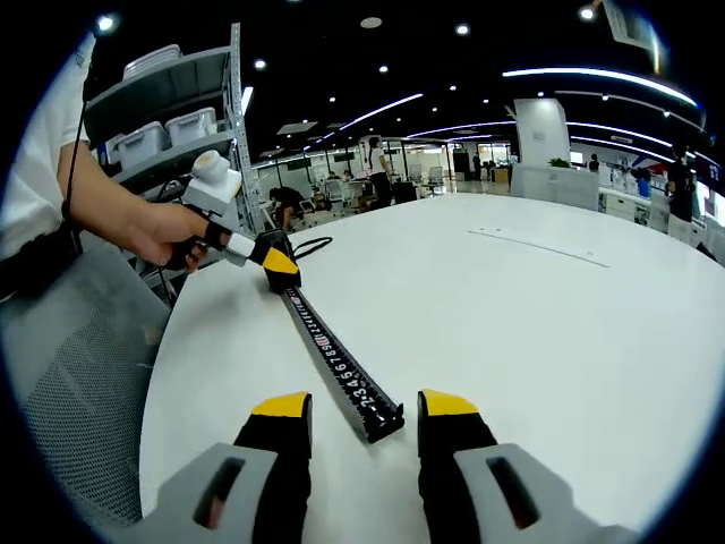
In camera coordinates, the point at 162,239 has a depth of 20.5 cm.
The depth of the point at 195,258 is 25.6 cm.
The distance between the lens and the point at 523,110 is 324.7 cm.
In this image, the depth of the point at 409,324 is roughly 21.7 cm.
